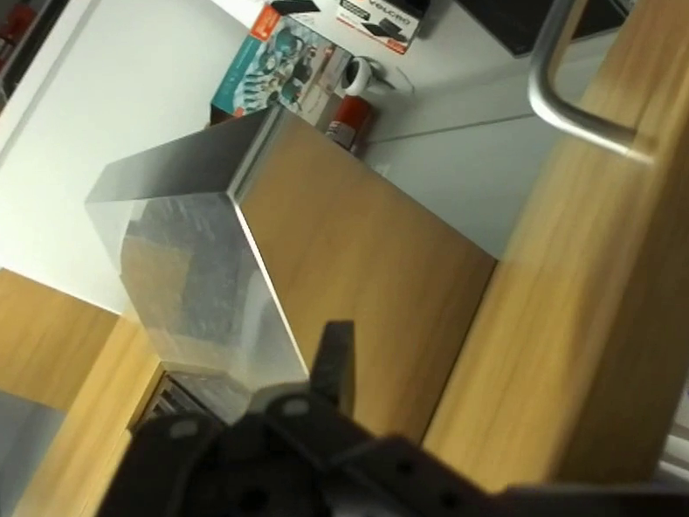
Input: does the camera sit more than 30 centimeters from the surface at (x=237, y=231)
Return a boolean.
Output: True
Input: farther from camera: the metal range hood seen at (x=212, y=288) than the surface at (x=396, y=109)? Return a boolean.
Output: False
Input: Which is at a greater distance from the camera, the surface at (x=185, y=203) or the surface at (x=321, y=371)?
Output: The surface at (x=185, y=203).
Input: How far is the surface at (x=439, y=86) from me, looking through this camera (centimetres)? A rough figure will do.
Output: 146 centimeters.
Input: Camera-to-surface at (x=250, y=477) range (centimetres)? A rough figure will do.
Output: 11 centimeters.
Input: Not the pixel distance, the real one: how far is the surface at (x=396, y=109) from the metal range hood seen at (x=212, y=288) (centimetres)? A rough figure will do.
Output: 115 centimeters.
